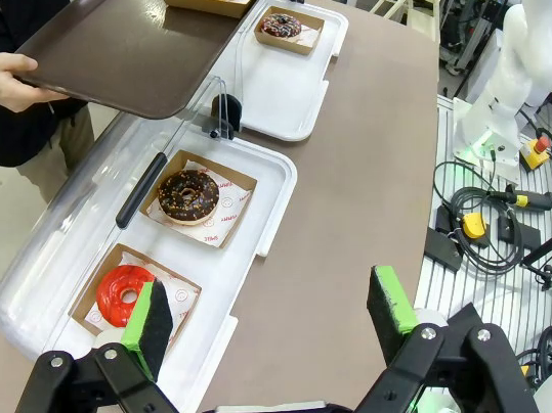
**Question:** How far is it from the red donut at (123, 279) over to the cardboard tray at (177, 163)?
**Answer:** Approximately 21.0 centimetres.

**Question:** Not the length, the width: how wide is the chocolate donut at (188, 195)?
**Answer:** Approximately 9.3 centimetres.

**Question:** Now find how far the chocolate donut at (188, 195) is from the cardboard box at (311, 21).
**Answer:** Approximately 56.4 centimetres.

